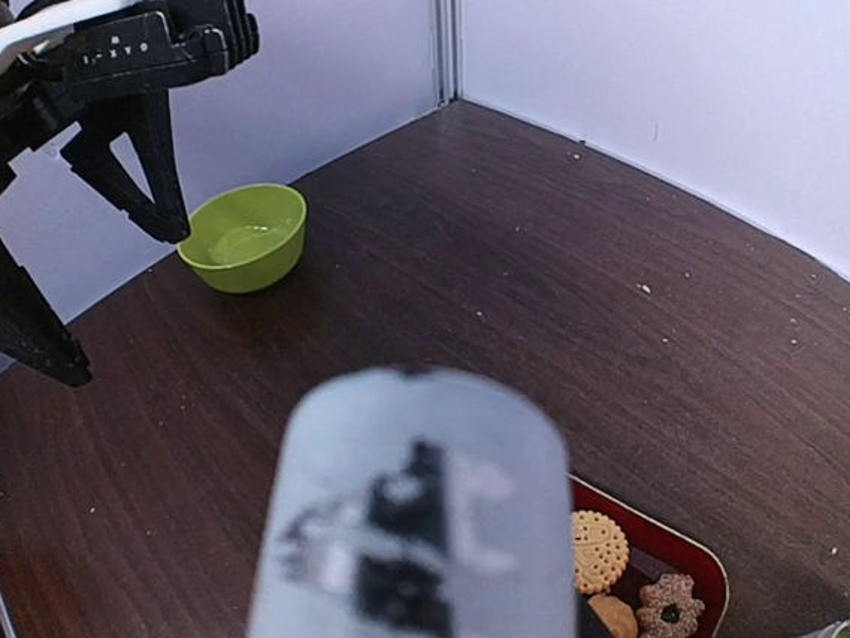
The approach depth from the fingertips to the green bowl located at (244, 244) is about 0.357 metres.
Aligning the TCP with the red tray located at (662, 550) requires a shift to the right.
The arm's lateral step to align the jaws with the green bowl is 0.178 metres to the left.
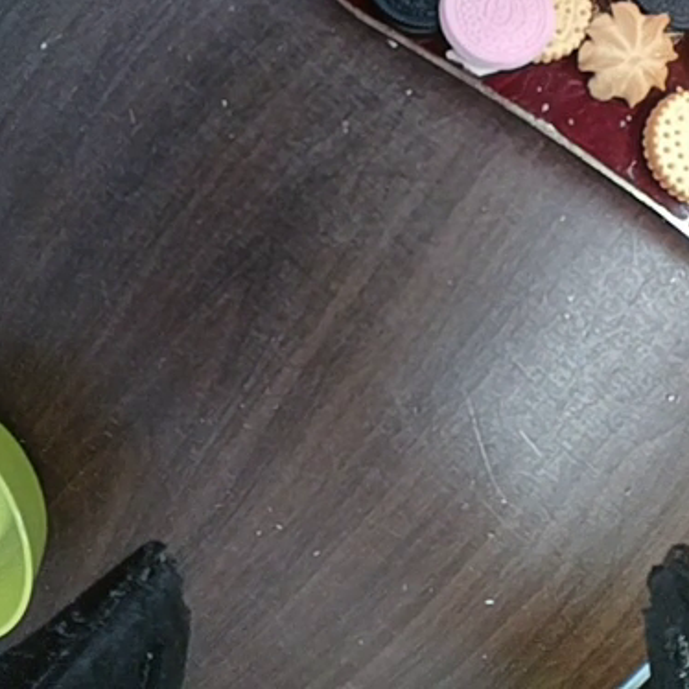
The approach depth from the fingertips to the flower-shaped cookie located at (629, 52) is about 0.182 metres.
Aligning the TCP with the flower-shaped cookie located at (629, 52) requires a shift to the right.
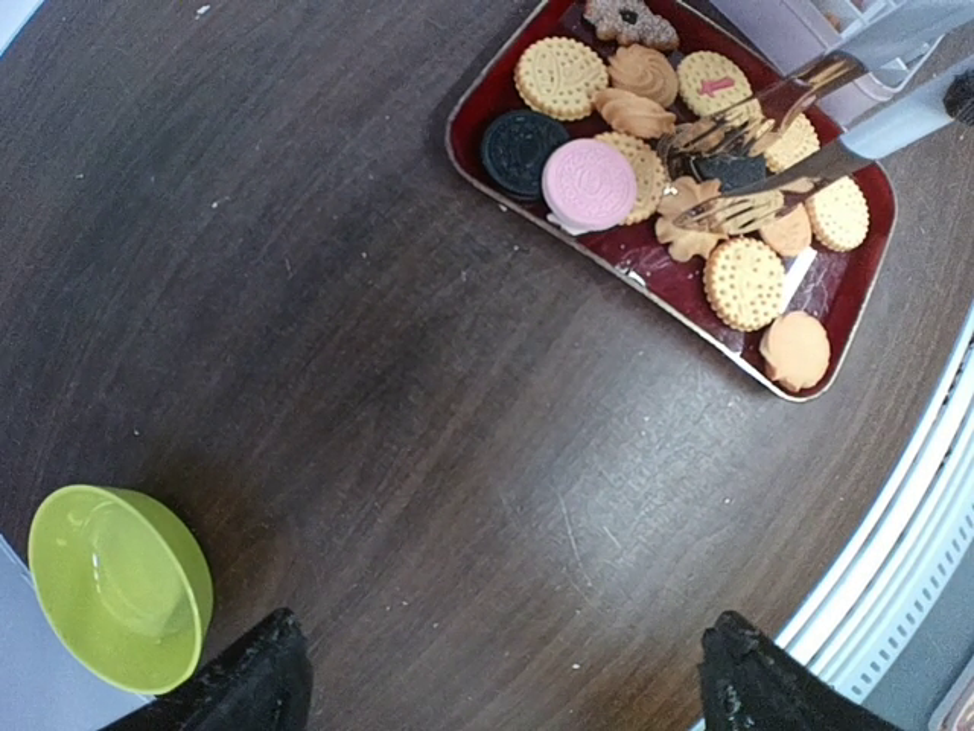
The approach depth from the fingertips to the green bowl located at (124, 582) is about 0.089 metres.
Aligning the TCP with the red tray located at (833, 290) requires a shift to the right.
